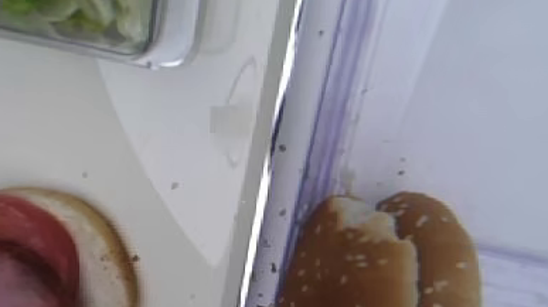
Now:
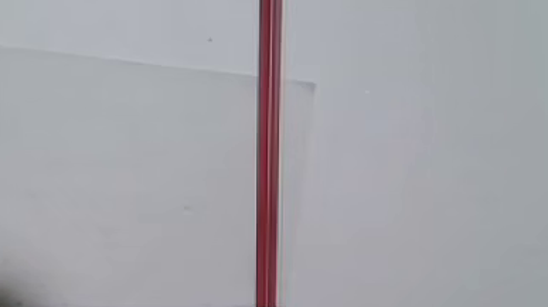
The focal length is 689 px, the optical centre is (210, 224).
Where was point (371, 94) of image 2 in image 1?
out of view
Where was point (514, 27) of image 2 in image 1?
out of view
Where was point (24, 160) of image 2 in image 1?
[499, 41]
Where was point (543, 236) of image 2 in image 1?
out of view
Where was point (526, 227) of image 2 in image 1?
out of view
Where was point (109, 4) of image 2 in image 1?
out of view
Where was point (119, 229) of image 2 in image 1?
out of view
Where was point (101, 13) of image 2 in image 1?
out of view
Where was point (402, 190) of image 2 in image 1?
out of view
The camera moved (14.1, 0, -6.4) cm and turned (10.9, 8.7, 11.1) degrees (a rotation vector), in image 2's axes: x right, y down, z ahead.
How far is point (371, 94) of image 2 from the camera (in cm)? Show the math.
Match in image 1: out of view, so can't triangulate
Estimated depth: about 32.5 cm
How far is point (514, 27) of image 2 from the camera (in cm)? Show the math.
Match in image 1: out of view, so can't triangulate
Estimated depth: about 32.2 cm
